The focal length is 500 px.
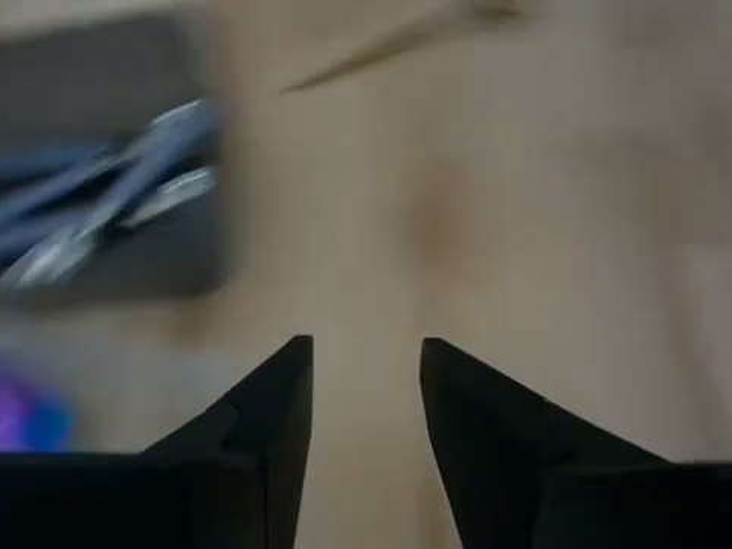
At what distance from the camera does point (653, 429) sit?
0.797ft

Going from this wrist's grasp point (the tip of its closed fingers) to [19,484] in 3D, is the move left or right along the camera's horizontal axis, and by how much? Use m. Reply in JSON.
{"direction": "left", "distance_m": 0.026}

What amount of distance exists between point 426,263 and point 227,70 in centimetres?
20.0

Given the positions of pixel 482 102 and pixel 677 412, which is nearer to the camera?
pixel 677 412

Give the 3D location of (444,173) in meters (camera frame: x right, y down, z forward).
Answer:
(0.047, -0.061, 0.302)

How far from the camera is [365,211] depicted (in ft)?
0.967

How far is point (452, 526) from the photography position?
229 mm

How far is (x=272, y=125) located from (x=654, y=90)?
0.792 feet

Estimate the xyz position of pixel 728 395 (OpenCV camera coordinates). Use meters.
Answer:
(0.174, 0.058, 0.248)

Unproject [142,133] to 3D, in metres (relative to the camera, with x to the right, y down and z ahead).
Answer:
(-0.145, -0.092, 0.310)

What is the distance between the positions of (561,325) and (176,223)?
226 millimetres

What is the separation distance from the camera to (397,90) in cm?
32.8

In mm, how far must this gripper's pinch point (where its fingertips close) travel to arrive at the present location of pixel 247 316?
177

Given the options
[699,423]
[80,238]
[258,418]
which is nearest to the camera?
[258,418]

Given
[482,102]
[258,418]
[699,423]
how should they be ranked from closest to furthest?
1. [258,418]
2. [699,423]
3. [482,102]

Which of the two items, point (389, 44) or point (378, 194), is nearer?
point (378, 194)

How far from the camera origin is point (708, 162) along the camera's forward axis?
297 millimetres

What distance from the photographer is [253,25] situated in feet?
1.175

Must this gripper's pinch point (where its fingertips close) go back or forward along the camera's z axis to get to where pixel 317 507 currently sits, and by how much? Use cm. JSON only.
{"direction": "forward", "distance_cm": 12.4}

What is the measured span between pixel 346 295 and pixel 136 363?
0.123m

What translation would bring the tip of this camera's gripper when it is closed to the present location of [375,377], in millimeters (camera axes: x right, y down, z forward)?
(2, 33, 147)

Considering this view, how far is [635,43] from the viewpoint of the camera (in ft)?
1.094

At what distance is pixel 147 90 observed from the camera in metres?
0.311

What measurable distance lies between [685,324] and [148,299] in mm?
289

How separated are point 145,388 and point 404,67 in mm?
259

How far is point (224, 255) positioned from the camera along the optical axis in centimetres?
28.7

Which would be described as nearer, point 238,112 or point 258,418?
point 258,418
